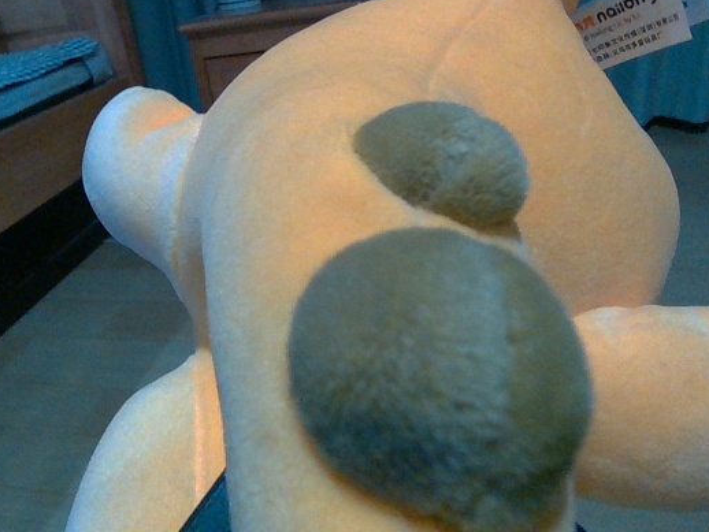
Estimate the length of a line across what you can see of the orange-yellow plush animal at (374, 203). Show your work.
Physical size: about 14.5 cm
Edge pixels: (93, 203), (676, 203)
Apparent size = 676 - 93 = 583 px
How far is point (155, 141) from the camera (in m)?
0.137
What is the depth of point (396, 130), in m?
0.069
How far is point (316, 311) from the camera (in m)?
0.062
